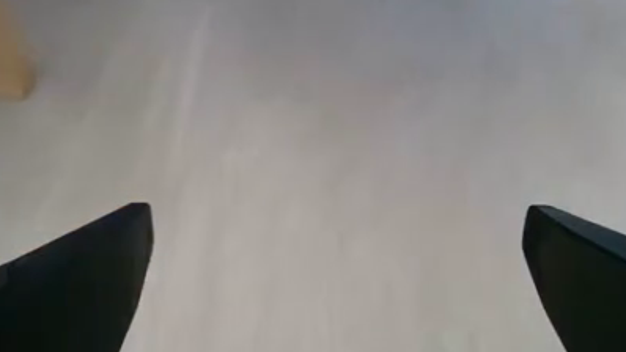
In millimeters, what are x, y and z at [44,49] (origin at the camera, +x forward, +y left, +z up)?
(301, 168, 79)

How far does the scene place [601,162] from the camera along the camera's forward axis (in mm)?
276

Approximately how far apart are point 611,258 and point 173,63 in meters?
0.264

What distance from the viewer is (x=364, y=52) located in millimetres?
310

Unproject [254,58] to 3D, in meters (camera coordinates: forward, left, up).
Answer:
(0.303, 0.036, 0.071)

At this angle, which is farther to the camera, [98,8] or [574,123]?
[98,8]

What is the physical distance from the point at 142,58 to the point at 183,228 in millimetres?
119

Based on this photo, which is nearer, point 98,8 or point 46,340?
point 46,340

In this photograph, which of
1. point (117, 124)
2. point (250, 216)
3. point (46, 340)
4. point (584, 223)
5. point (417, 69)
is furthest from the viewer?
point (417, 69)

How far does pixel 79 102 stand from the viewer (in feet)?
0.919

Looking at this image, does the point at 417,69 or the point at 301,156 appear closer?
the point at 301,156

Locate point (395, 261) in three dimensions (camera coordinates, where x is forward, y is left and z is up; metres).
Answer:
(0.241, -0.037, -0.039)

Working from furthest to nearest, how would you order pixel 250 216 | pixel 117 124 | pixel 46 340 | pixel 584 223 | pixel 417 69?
1. pixel 417 69
2. pixel 117 124
3. pixel 250 216
4. pixel 584 223
5. pixel 46 340

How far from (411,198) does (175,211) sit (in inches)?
4.61

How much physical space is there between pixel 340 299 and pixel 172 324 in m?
0.074

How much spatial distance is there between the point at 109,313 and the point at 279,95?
0.214 m

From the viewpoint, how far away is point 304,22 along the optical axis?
0.322m

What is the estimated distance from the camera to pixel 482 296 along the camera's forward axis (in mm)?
235

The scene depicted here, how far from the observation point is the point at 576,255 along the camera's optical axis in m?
0.093

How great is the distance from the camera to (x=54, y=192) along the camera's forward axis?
0.250 meters

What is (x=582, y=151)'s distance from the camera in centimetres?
27.9

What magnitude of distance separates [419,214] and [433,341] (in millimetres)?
60

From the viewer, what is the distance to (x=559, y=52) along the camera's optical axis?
12.47 inches
